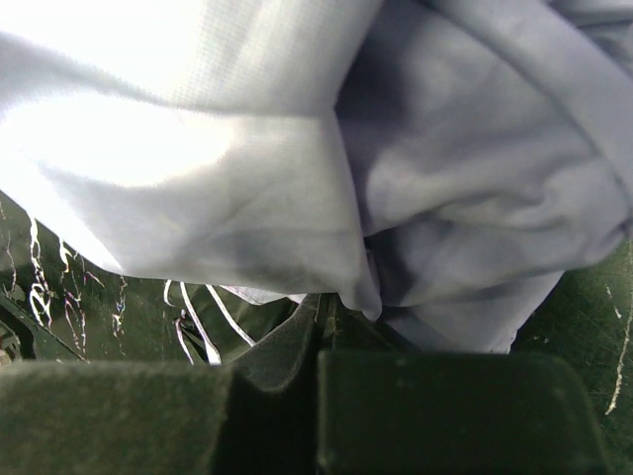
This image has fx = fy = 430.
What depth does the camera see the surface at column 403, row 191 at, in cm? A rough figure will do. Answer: 10 cm
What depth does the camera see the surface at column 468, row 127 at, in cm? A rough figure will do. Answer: 9 cm
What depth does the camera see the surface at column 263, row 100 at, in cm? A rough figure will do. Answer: 7 cm
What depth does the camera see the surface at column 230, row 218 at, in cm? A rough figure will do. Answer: 9 cm
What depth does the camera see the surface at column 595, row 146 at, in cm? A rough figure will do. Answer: 9 cm
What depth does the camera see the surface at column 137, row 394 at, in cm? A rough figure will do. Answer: 3 cm
